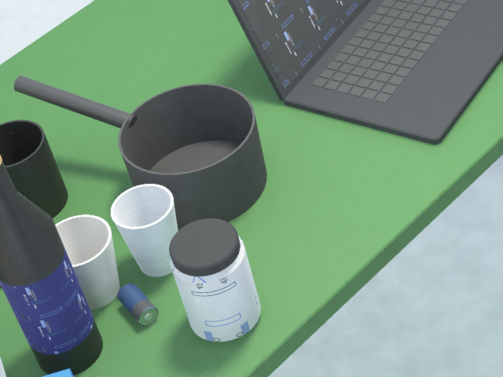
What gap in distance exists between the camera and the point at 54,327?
50.80 inches

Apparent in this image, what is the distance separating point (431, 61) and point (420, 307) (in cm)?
83.1

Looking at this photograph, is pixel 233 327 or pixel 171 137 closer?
pixel 233 327

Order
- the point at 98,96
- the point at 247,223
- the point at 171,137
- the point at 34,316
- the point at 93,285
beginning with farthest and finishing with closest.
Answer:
the point at 98,96, the point at 171,137, the point at 247,223, the point at 93,285, the point at 34,316

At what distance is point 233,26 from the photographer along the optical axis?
1.78 meters

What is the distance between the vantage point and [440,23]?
1.67 meters

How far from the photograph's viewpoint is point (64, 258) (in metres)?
1.26

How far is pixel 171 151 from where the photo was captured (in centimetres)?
158.9

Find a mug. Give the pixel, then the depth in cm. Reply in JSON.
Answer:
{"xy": [34, 169], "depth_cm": 149.0}

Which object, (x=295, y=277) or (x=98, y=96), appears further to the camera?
(x=98, y=96)

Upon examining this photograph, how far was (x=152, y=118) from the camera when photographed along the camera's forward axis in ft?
5.07

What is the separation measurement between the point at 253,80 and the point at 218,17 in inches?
6.85

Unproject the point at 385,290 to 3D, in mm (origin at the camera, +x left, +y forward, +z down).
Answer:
(-263, 2387, 201)

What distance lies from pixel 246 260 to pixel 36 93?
0.42 meters

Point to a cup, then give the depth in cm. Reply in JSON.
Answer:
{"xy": [84, 247], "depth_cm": 142.9}

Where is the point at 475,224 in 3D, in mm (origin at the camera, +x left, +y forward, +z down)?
(-454, 2474, 73)

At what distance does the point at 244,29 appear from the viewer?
1.56 meters

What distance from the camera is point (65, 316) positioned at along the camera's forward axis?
4.228ft

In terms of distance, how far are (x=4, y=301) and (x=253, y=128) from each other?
0.36 meters
